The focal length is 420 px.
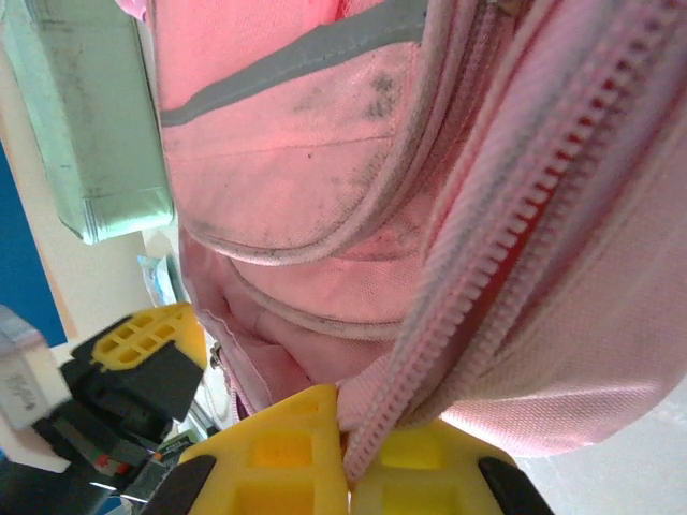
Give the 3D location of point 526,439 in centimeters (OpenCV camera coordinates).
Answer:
(4.1, 4.1, 9.2)

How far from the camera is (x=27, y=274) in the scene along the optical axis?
1.932 ft

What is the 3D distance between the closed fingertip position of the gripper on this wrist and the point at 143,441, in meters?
0.191

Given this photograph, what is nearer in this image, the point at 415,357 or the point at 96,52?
the point at 415,357

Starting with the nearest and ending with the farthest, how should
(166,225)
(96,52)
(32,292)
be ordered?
(96,52) → (166,225) → (32,292)

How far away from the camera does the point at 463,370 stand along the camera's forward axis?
6.5cm

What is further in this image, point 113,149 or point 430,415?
point 113,149

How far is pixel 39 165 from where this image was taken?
0.565 m

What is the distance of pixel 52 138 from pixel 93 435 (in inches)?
14.27

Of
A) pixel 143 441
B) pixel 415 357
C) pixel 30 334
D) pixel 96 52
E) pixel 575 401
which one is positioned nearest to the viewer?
pixel 415 357

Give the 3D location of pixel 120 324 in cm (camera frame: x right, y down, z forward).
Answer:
(-13.3, 4.2, 25.4)

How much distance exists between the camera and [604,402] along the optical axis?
8.7 centimetres

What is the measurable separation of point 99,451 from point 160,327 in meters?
0.073

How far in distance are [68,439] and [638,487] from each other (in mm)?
243

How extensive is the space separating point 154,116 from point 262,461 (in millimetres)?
437

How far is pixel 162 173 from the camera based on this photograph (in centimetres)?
44.3

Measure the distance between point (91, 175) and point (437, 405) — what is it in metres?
0.439

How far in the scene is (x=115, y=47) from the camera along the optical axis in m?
0.396

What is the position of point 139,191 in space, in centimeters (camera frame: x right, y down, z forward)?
(-20.9, -6.7, 43.5)

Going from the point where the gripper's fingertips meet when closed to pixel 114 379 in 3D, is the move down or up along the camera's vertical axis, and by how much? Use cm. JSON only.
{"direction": "down", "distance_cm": 3.1}

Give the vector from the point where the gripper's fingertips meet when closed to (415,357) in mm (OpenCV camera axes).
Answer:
(10, -19, -32)

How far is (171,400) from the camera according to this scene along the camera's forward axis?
9.53 inches

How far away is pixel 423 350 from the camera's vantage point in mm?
62

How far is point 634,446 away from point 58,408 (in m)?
0.249

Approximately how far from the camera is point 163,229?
52.0 centimetres

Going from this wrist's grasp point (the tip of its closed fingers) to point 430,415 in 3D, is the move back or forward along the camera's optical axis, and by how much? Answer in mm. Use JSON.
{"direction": "back", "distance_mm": 26}
